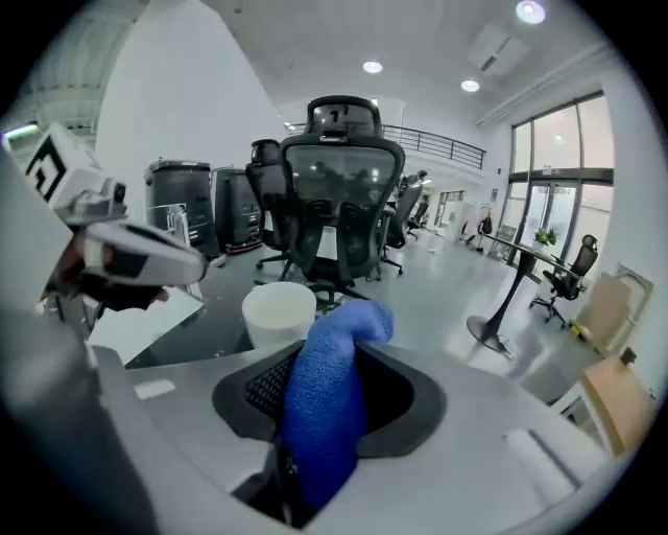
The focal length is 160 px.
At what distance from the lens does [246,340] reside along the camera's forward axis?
19.3cm

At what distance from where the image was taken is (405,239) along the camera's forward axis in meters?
1.519

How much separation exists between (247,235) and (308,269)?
1.511 meters

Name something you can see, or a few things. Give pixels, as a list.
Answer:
- blue cloth (330, 397)

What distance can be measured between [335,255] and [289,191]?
1.219 feet

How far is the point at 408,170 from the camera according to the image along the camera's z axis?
429.9 cm

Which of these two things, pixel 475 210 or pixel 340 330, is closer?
pixel 340 330

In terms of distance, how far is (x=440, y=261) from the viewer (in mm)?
2366

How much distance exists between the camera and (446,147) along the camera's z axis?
3549 millimetres

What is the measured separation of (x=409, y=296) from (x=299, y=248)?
113.3cm

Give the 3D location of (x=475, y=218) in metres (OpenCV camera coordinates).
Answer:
(4.078, -1.312, 3.519)

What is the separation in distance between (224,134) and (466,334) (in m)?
3.466

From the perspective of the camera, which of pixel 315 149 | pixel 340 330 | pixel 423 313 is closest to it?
pixel 340 330

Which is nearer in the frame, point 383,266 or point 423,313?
point 423,313

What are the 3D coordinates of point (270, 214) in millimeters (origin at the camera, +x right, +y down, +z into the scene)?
(-481, -387, 1144)

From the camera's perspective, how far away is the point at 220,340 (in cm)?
18.3

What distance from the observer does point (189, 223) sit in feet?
3.387

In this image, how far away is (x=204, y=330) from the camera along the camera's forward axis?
18.8 cm
